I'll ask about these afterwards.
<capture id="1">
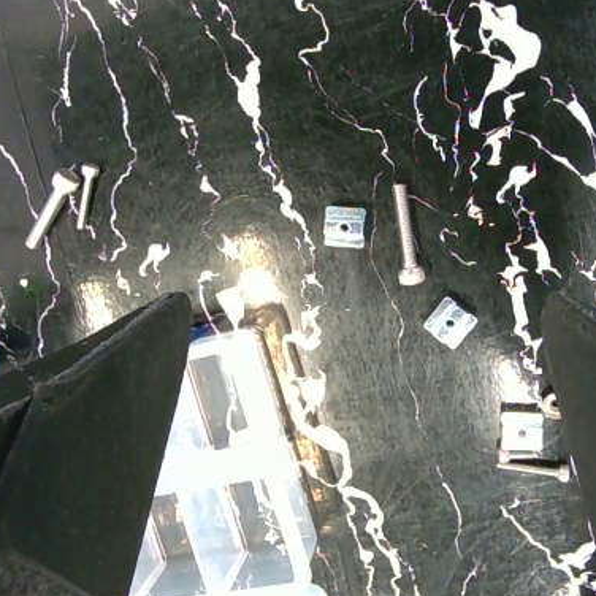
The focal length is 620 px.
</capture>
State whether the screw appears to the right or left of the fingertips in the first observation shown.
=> left
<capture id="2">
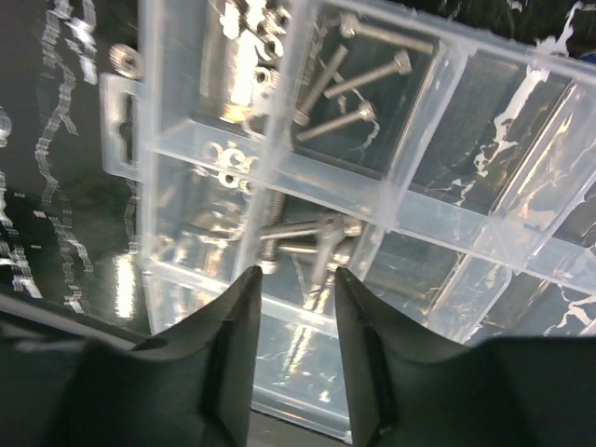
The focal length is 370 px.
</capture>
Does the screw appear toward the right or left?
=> right
